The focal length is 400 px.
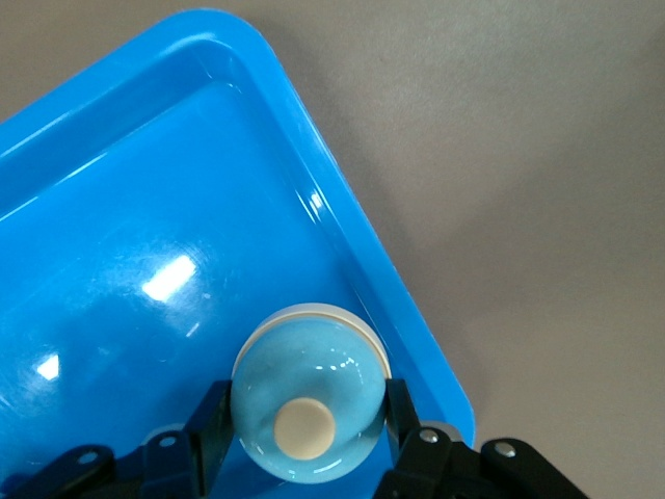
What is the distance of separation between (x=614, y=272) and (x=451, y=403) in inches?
4.70

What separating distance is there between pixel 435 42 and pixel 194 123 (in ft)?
0.44

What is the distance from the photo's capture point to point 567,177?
21.7 centimetres

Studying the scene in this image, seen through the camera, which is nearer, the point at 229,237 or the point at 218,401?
the point at 218,401

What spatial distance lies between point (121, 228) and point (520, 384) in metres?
0.24

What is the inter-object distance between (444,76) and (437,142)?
34 mm

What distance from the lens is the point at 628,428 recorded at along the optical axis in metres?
0.24

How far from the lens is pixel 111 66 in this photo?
181 mm

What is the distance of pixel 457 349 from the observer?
23.2 centimetres

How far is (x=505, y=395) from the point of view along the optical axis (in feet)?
0.77

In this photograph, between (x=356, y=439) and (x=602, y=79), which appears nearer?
(x=356, y=439)

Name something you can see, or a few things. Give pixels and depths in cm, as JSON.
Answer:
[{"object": "blue bell", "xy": [308, 399], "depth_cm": 12.4}]

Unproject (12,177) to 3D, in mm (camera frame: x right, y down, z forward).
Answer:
(-163, -37, 201)

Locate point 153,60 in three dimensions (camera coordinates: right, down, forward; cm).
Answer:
(-8.3, -8.7, 18.2)

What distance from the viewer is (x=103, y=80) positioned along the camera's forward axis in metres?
0.18

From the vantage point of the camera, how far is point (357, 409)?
0.13m

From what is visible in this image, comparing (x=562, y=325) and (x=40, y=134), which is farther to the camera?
(x=562, y=325)

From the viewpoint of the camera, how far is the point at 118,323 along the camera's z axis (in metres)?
0.23
